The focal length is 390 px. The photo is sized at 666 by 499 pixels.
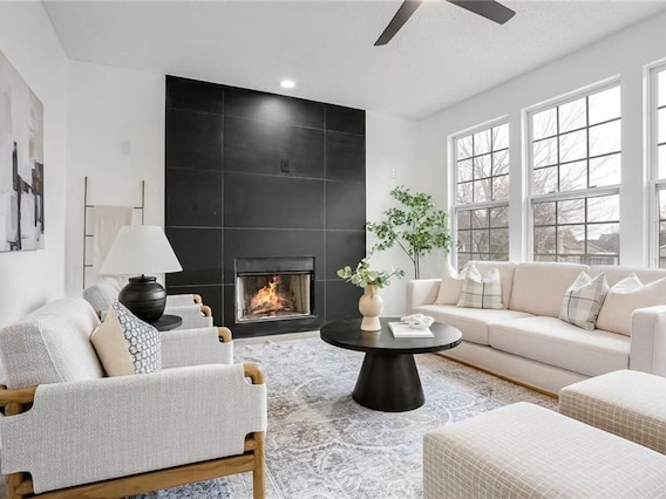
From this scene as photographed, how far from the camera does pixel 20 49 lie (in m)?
2.33

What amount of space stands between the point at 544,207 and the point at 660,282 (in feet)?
5.08

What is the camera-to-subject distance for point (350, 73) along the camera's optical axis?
402 cm

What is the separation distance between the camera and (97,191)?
12.3ft

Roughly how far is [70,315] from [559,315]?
131 inches

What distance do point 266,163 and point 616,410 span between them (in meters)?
3.84

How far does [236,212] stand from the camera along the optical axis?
4337 millimetres

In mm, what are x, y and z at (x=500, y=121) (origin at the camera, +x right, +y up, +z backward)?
(1866, 1436, -4445)

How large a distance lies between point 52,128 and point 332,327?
270cm

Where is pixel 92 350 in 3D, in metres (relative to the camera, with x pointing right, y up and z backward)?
(-0.97, -0.41, -1.57)

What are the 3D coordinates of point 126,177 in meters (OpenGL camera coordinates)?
(-2.05, 0.72, -3.88)

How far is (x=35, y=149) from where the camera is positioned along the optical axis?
100 inches

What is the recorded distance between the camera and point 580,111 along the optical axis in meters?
3.72

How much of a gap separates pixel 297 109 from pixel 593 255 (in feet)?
11.3

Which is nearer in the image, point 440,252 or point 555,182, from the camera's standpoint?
point 555,182

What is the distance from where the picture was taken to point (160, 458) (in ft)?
4.40

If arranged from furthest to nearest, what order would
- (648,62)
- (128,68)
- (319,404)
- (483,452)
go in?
(128,68) > (648,62) > (319,404) > (483,452)

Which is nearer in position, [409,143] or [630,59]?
[630,59]

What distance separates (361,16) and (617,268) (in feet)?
9.00

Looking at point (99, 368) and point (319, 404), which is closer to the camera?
point (99, 368)

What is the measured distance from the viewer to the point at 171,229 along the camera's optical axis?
4.03 metres

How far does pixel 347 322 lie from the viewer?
2.99 metres

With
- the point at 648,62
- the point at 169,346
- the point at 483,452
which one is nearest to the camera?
the point at 483,452
